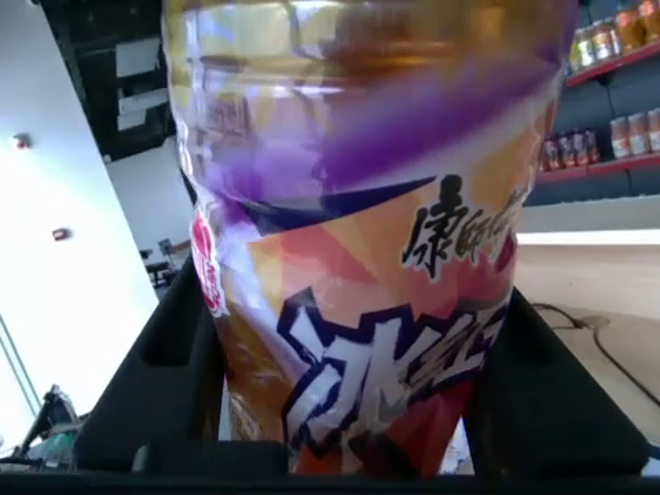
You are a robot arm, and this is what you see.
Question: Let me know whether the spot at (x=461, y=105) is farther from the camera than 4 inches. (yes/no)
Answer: No

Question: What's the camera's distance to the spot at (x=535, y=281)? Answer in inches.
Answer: 33.0

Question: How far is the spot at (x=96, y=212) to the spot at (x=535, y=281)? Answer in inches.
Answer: 82.0

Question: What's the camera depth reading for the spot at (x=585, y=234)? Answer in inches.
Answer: 23.0

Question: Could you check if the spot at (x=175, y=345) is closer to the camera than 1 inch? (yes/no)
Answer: No

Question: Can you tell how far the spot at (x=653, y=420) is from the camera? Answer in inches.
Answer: 18.8

